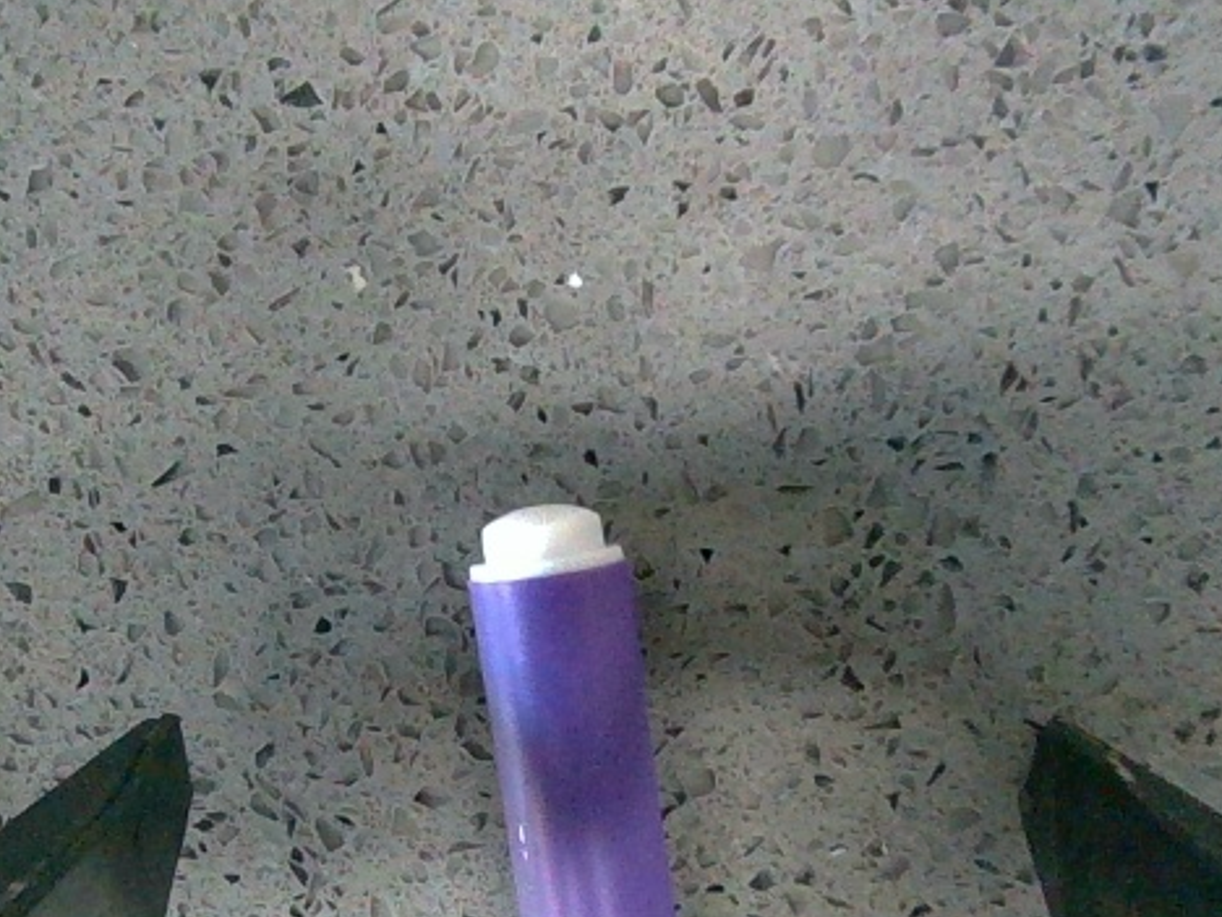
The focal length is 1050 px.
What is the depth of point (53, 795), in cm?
8.4
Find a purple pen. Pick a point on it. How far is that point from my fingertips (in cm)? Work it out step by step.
Where the fingertips would meet: pixel (590, 763), depth ≈ 10.2 cm
Purple pen: pixel (554, 591), depth ≈ 9.6 cm
Forward = object depth − fingertip depth = 9.6 − 10.2 = -0.6 cm
Right of the fingertips ≈ -0.4 cm
Down from the fingertips ≈ -1.7 cm
Distance = √(forward² + right² + down²) = √((-0.6)² + (-0.4)² + (-1.7)²) = 1.8 cm
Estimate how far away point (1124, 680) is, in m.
0.101
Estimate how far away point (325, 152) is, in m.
0.108
